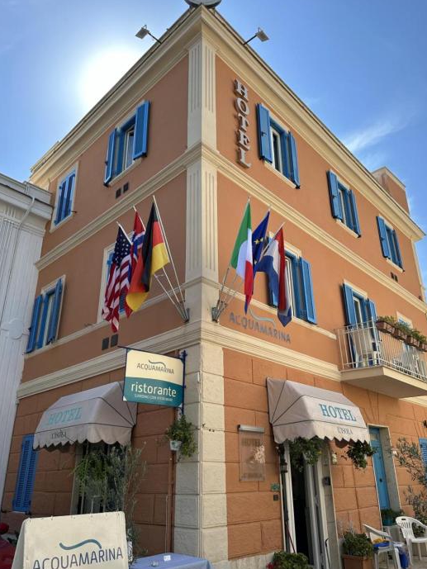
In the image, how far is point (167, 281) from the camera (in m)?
8.43

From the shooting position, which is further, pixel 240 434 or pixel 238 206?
pixel 238 206

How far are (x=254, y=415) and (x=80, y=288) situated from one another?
17.8ft

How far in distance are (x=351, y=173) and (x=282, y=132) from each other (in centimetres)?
356

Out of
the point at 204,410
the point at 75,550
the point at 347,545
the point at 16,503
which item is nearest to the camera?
the point at 75,550

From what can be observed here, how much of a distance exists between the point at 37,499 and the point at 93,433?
3.74m

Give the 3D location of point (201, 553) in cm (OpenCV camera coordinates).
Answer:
(-15, 357, 622)

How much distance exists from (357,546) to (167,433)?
4.44 metres

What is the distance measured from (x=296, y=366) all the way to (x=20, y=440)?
22.3ft

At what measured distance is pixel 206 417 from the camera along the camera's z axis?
6918 millimetres

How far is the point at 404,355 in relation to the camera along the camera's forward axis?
445 inches

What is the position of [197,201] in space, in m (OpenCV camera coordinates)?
(-0.28, -1.50, 8.37)

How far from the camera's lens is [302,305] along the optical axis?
393 inches

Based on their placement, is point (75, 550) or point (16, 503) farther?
point (16, 503)

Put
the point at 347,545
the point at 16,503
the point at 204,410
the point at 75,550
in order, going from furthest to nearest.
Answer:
the point at 16,503 → the point at 347,545 → the point at 204,410 → the point at 75,550

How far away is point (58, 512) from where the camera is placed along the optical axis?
29.6ft

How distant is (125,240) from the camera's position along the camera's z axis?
8.36 m

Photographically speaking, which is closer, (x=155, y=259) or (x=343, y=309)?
(x=155, y=259)

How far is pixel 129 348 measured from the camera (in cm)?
663

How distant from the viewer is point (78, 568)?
4.25m

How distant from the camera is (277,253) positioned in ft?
26.0

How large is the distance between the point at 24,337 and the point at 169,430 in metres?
6.86

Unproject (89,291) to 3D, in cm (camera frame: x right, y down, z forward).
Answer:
(-281, 17, 1064)
